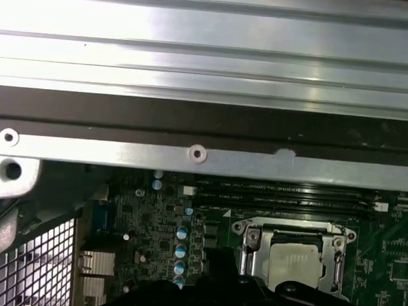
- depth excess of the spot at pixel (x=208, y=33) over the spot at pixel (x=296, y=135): 17.3 cm
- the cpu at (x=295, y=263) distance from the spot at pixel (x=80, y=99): 20.4 cm
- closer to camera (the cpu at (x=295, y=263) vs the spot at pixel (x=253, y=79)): the cpu at (x=295, y=263)
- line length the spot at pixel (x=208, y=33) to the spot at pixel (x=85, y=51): 11.3 cm
